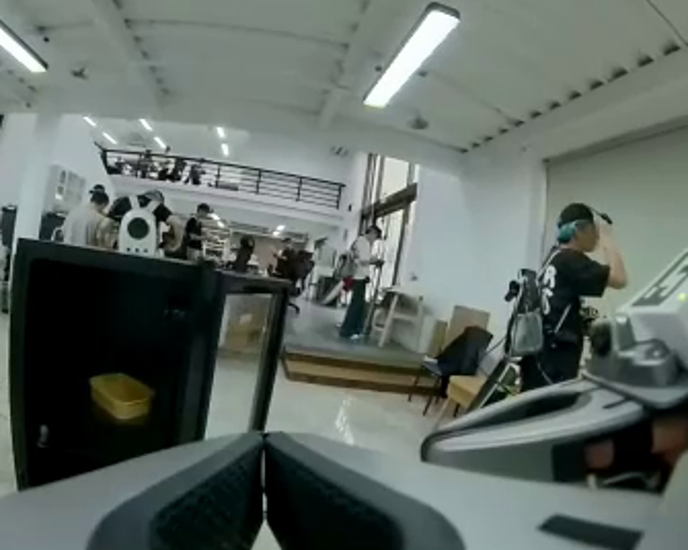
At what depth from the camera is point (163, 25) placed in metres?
1.859

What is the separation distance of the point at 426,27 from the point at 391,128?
2.225m

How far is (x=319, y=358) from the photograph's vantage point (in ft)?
10.438

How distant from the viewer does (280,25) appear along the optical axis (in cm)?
202.4

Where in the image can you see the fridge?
(64, 325)

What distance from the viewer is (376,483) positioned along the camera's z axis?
2.69 inches

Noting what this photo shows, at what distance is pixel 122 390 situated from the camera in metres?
0.592

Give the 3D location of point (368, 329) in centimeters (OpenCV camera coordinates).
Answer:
(36.6, 77.6, 451.4)

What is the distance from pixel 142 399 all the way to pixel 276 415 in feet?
5.361

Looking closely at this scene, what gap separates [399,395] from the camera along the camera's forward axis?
3113 mm

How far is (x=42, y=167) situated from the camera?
98.82 inches

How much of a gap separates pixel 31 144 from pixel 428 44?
14.342 ft

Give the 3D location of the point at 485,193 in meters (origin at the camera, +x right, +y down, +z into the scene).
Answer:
(1.661, -0.921, 3.605)

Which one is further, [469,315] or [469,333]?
[469,315]

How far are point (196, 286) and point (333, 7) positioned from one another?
92.08 inches

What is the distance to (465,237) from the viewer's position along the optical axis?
389.1cm

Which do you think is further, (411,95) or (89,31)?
(411,95)

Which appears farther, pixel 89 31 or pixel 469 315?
pixel 469 315

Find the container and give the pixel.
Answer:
(124, 397)
